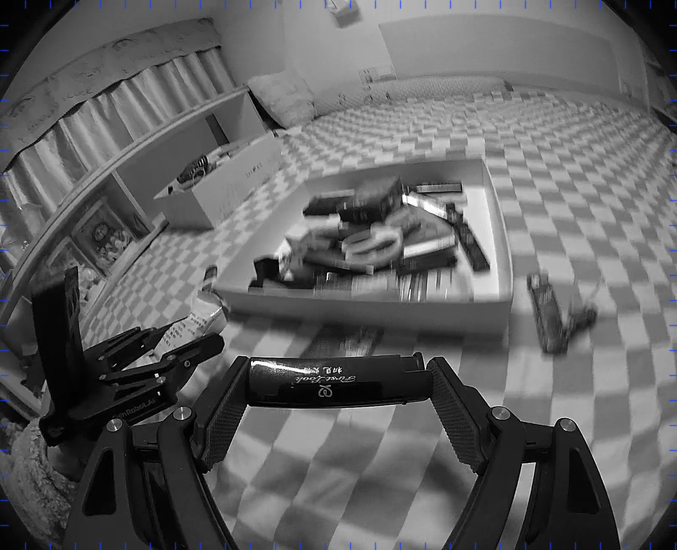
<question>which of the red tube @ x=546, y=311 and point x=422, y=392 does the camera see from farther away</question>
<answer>the red tube @ x=546, y=311</answer>
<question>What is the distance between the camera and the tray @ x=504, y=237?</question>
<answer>0.191 m</answer>
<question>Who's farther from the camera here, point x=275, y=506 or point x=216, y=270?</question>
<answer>point x=216, y=270</answer>
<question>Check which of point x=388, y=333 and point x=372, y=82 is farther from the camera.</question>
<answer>point x=372, y=82</answer>
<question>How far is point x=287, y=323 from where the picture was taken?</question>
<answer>0.272 m</answer>
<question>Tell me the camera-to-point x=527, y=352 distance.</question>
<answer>0.160 m</answer>
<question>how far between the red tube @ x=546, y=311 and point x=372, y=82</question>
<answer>1.267 m</answer>
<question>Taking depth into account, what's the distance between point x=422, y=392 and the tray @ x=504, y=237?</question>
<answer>0.164 m</answer>
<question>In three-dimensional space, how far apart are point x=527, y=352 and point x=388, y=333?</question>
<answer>0.120 m</answer>
